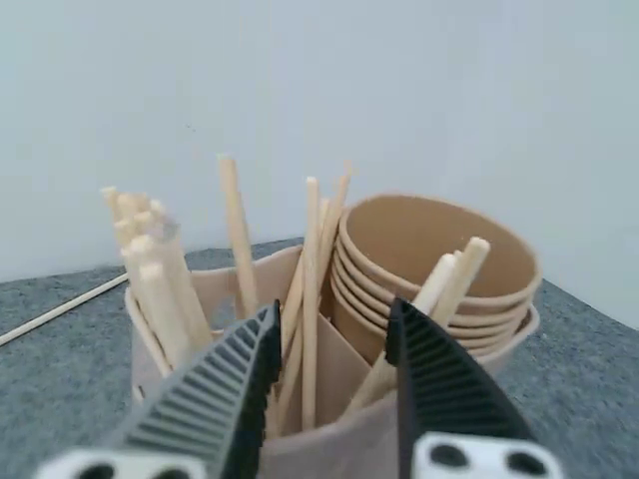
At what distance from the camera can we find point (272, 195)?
1.666 ft

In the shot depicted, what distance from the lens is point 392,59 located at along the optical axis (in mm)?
519

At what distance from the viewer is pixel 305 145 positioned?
503 mm

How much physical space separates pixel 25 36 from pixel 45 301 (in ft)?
0.620

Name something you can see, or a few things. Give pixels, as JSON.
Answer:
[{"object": "chopsticks", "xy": [241, 240]}, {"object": "paper cups", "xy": [439, 250]}]

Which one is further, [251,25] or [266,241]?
[266,241]

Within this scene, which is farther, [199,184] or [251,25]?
[199,184]

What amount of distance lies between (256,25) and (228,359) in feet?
1.215

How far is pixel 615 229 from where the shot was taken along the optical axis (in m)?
0.539

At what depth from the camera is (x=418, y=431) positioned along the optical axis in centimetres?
8.3

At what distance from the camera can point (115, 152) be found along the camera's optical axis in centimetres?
38.0

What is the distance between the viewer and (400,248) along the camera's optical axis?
0.704ft

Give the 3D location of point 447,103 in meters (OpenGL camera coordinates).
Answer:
(0.179, 0.188, -0.620)

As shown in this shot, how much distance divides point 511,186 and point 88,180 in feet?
1.708

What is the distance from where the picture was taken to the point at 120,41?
0.341 meters

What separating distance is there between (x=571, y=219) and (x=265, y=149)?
1.297 ft

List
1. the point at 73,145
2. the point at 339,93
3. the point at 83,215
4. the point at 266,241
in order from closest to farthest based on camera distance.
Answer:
1. the point at 73,145
2. the point at 83,215
3. the point at 339,93
4. the point at 266,241

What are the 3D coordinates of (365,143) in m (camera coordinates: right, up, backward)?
(0.060, 0.121, -0.561)
